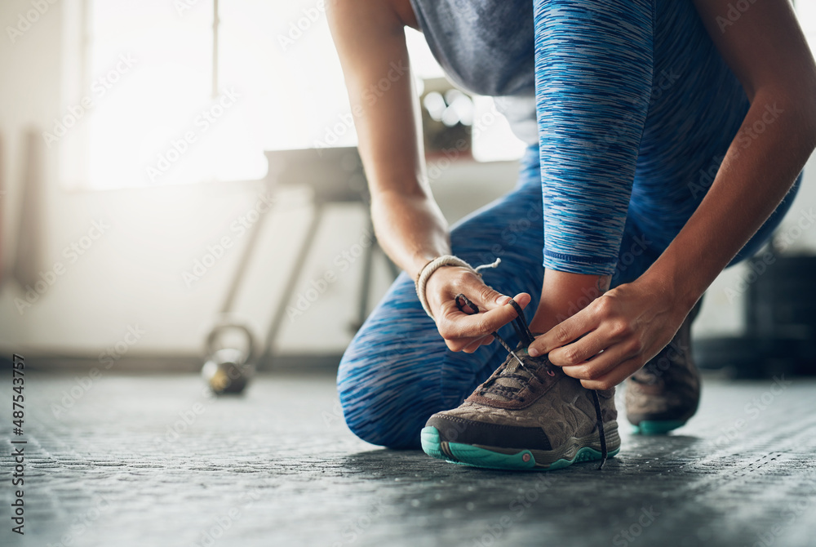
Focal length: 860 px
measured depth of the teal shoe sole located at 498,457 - 39.3 in.
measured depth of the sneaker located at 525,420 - 39.3 in.
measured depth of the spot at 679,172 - 51.1 in.
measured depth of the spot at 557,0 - 41.3 in.
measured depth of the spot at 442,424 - 39.8 in.
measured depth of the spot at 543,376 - 40.6 in.
